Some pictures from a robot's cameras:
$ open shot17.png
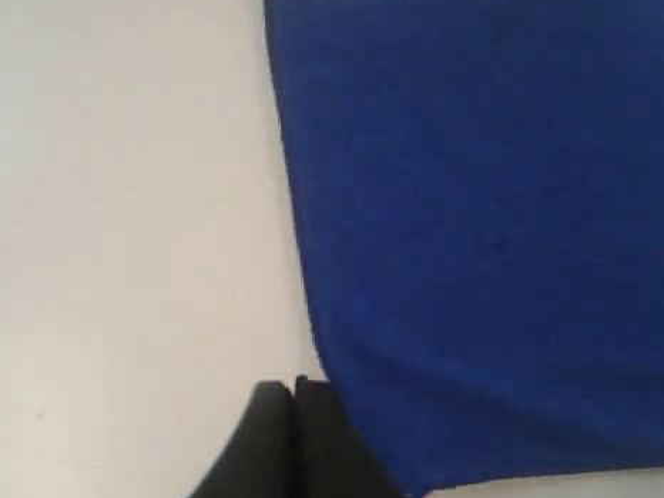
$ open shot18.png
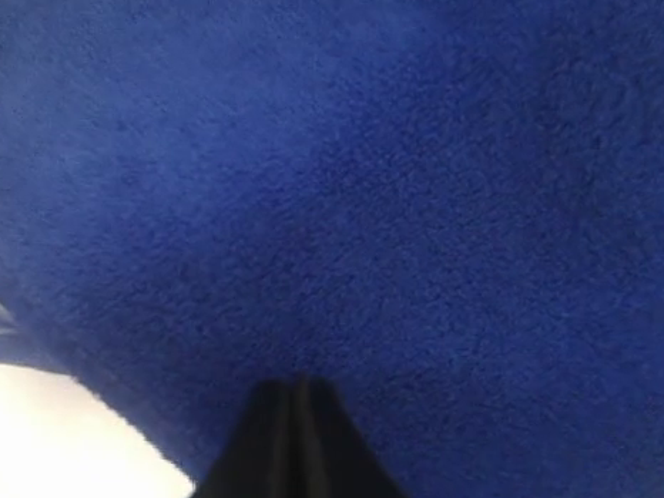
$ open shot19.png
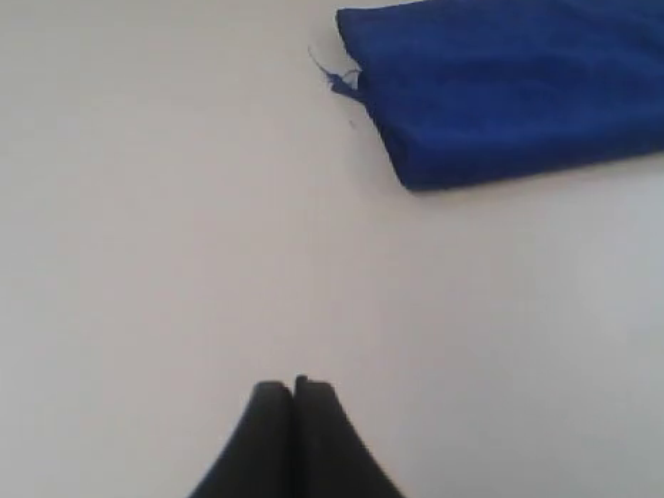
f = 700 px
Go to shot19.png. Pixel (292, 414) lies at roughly 0.101 m from the camera.
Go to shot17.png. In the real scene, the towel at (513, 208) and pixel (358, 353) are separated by 0.106 m, point to point.
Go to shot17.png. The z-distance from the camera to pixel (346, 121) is 0.362 m.
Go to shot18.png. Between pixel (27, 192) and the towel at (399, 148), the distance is 0.069 m.
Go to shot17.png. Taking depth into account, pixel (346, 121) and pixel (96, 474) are 0.208 m apart.
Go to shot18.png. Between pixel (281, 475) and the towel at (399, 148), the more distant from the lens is the towel at (399, 148).
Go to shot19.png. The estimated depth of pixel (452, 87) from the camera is 0.431 m.
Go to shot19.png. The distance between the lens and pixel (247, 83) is 0.458 m.
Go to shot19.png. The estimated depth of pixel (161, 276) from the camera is 0.342 m.
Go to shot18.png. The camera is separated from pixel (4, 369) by 0.144 m.
